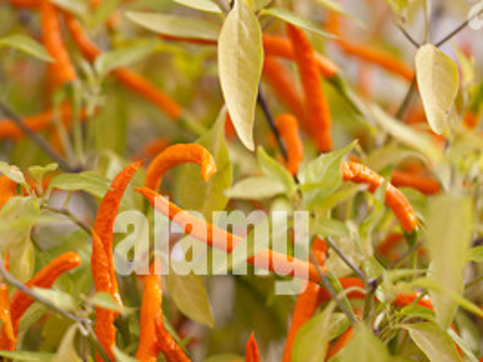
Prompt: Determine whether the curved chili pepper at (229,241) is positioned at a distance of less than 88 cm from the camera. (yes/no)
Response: Yes

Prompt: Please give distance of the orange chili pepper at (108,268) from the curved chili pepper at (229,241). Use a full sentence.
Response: Going straight from the orange chili pepper at (108,268) to the curved chili pepper at (229,241) covers 4.6 cm.

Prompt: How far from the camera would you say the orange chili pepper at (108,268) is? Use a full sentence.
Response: Looking through the camera, the orange chili pepper at (108,268) is about 51.5 cm away.

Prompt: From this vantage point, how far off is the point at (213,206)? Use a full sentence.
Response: The distance between the camera and the point at (213,206) comes out to 56.7 cm.

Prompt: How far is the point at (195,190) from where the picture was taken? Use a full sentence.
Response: The depth of the point at (195,190) is 58.3 cm.

